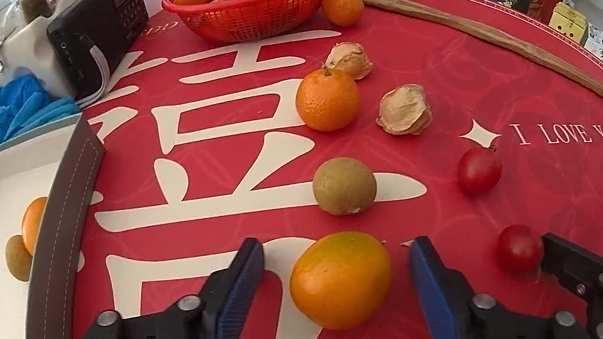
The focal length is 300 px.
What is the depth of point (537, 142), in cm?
16.4
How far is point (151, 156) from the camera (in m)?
0.159
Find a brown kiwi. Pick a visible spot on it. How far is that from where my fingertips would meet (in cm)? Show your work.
Where the fingertips would meet: pixel (334, 246), depth ≈ 13.1 cm
Brown kiwi: pixel (344, 185), depth ≈ 12.1 cm
Forward = object depth − fingertip depth = 12.1 − 13.1 = -1.0 cm
Right of the fingertips ≈ 0.4 cm
Down from the fingertips ≈ -2.8 cm
Distance = √(forward² + right² + down²) = √((-1.0)² + 0.4² + (-2.8)²) = 3.0 cm
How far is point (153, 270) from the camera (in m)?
0.118
